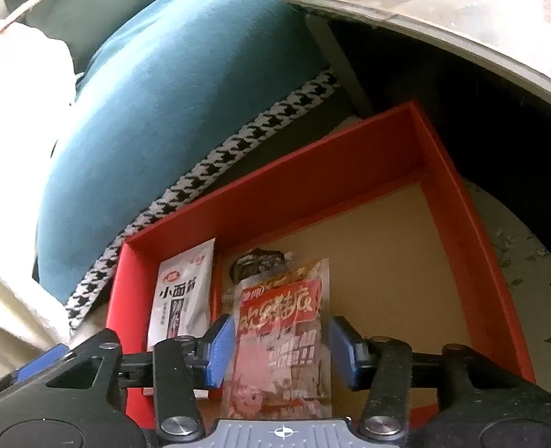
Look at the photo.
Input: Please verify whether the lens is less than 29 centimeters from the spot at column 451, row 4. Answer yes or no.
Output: Yes
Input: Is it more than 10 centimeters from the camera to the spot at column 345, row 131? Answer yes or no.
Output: Yes
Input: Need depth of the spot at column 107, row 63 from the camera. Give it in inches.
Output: 18.8 inches
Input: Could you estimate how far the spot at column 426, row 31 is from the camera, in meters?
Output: 0.119 meters
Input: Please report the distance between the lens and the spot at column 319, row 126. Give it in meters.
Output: 0.325 meters
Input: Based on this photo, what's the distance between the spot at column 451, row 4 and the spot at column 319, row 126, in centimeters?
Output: 20.9 centimeters
